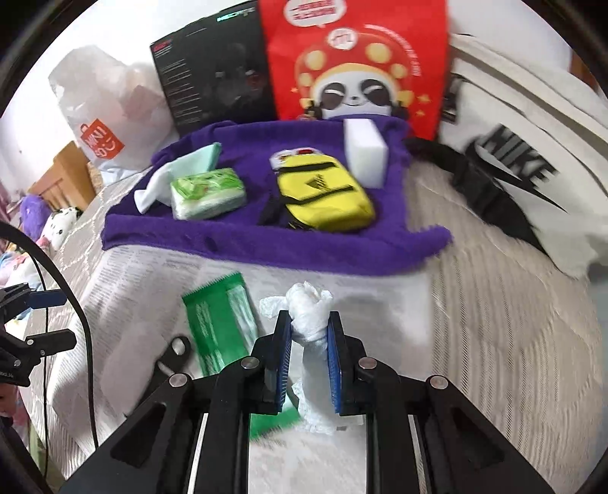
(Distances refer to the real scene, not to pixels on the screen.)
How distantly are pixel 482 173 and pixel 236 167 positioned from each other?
30.2 cm

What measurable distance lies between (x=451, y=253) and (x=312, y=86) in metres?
0.262

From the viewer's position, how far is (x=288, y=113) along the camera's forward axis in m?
0.292

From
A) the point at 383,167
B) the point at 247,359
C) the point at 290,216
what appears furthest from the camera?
the point at 383,167

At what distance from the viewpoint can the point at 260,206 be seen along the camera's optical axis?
9.10 inches

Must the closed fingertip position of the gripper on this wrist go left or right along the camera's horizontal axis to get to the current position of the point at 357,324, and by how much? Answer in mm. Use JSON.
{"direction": "right", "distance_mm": 32}

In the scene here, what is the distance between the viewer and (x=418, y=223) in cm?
20.6

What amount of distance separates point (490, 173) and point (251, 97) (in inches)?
13.18

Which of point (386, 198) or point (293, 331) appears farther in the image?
point (386, 198)

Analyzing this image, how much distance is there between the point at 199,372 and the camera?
14.2cm

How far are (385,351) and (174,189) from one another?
24.5cm

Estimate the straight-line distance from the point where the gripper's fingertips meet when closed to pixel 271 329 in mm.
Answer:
43

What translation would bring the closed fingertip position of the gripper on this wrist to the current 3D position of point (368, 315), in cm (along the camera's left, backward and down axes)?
(-4.0, -2.9, 0.3)

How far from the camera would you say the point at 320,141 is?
28.9 centimetres

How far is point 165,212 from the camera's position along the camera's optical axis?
0.796 feet

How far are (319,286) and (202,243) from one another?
109 millimetres

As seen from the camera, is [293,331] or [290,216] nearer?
[293,331]

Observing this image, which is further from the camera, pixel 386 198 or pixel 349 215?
pixel 386 198

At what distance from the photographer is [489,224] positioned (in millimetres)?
199

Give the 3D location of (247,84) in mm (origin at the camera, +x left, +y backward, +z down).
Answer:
(91, -266, -255)

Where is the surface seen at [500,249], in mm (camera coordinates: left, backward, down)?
(-194, -179, -9)

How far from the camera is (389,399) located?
59 millimetres

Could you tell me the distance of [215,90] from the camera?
0.276 meters

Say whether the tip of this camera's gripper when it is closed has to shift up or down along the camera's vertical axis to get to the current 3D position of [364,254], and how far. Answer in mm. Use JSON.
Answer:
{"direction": "up", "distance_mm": 39}

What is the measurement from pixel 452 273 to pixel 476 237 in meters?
0.060

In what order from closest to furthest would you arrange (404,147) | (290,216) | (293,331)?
(293,331), (290,216), (404,147)

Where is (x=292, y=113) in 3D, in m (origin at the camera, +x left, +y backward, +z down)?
(0.024, -0.291, -0.208)
